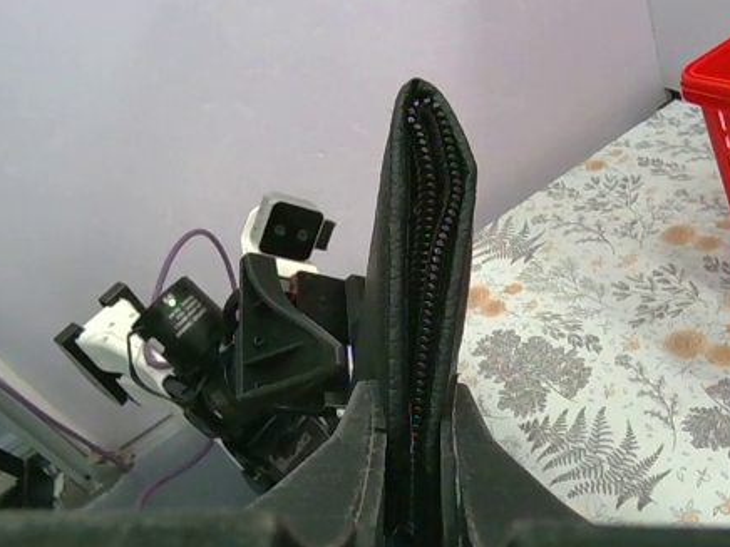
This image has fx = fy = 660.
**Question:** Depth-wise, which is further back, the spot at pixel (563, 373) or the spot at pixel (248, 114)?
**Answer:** spot at pixel (248, 114)

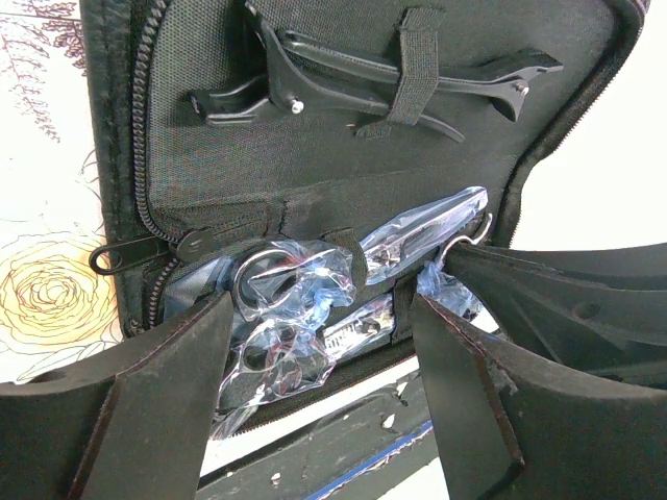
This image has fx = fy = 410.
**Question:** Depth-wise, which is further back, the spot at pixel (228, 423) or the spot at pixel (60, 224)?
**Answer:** spot at pixel (228, 423)

